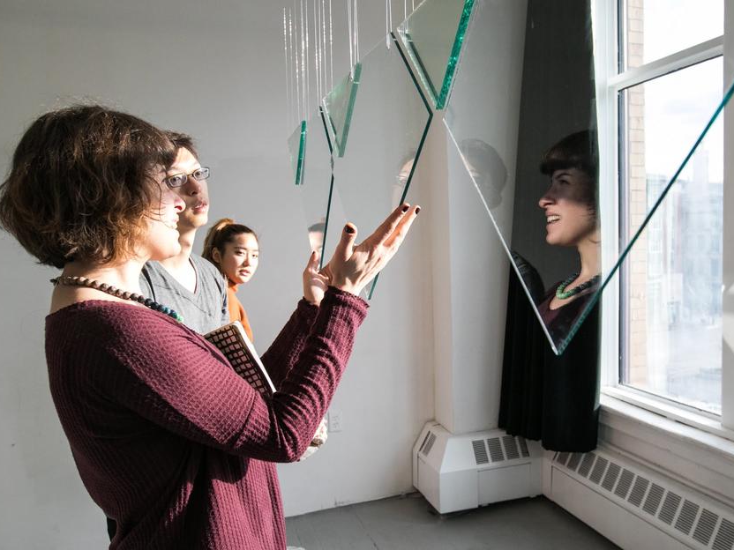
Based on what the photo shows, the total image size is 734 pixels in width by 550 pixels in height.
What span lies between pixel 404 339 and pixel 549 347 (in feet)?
2.39

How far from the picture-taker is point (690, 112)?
65 centimetres

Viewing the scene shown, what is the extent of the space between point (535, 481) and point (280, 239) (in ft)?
5.62

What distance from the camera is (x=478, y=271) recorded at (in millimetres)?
2905

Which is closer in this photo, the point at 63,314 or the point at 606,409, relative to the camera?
the point at 63,314

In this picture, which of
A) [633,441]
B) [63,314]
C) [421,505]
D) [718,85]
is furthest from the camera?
[421,505]

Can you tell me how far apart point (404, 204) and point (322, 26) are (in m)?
2.08

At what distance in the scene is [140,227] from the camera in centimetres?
89

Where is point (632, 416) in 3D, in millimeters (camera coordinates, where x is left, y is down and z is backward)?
(-1063, 566, -2382)

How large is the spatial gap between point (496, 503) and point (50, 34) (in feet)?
9.43

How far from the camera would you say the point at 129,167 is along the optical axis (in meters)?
0.87

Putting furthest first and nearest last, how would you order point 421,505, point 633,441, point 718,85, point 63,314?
point 421,505, point 633,441, point 63,314, point 718,85

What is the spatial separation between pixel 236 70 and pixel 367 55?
64.2 inches

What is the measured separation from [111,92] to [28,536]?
74.5 inches

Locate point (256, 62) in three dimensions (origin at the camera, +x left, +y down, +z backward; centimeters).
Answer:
(50, -97, -268)

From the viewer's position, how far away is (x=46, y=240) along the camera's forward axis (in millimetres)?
874

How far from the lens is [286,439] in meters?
0.89

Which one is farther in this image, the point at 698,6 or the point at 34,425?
the point at 34,425

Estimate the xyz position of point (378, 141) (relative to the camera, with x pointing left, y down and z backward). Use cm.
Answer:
(-2, -26, -114)

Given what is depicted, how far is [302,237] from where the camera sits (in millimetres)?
2782

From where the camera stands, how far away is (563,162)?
0.80 metres

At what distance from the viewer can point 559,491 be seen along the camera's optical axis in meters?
2.80

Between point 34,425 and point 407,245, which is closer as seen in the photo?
point 34,425
